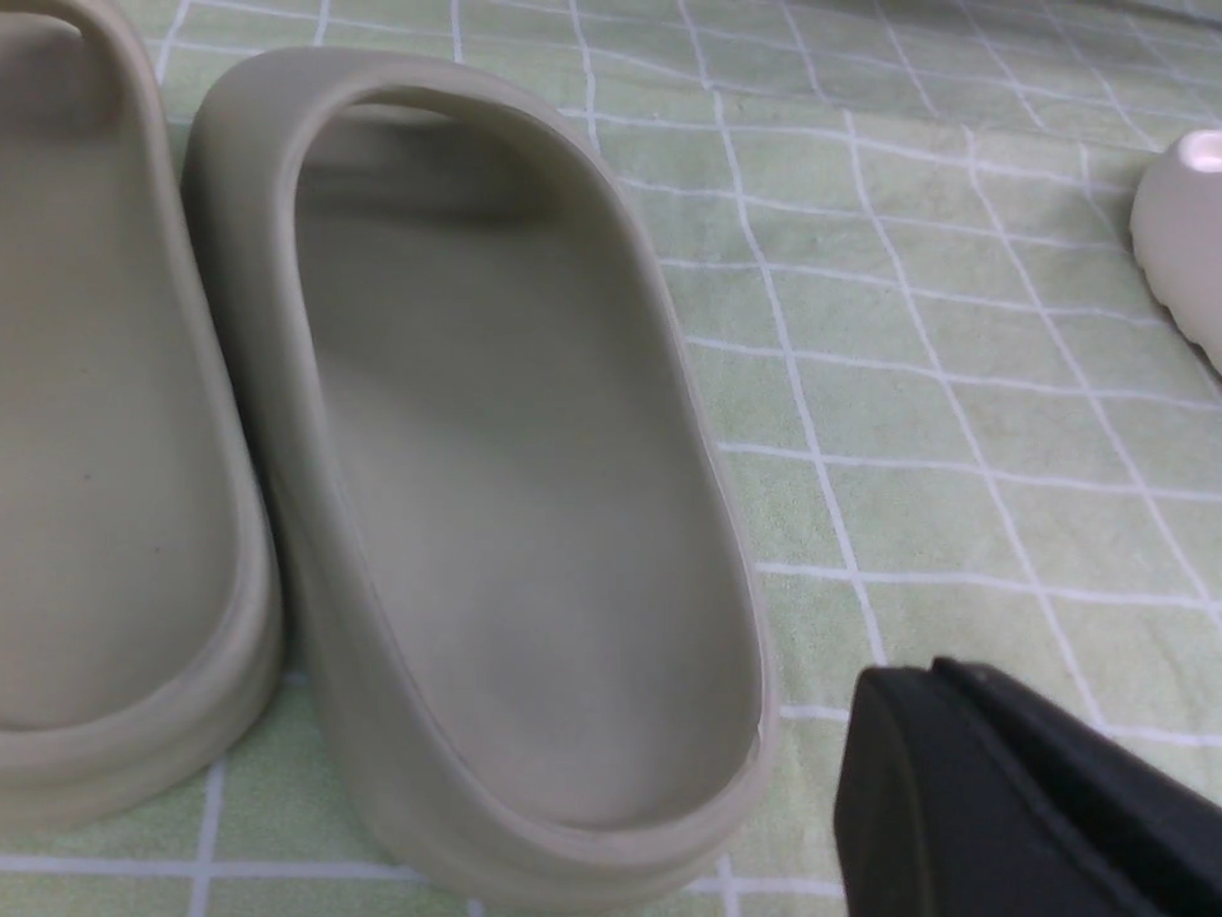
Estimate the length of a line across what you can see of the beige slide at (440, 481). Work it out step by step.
True size ≈ 9.3 cm
Edge pixels: (278, 524), (696, 414)
Size in pixels = √((696 - 278)² + (524 - 414)²) = 432 px
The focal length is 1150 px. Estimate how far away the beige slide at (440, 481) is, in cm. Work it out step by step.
Distance = focal length · true size / size in pixels = 1150 · 9.3 / 432 = 24.8 cm
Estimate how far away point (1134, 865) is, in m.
0.086
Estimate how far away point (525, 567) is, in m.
0.245
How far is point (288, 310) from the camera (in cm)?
22.6
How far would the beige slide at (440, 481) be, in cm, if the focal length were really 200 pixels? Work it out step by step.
Distance = focal length · true size / size in pixels = 200 · 9.3 / 432 = 4.3 cm
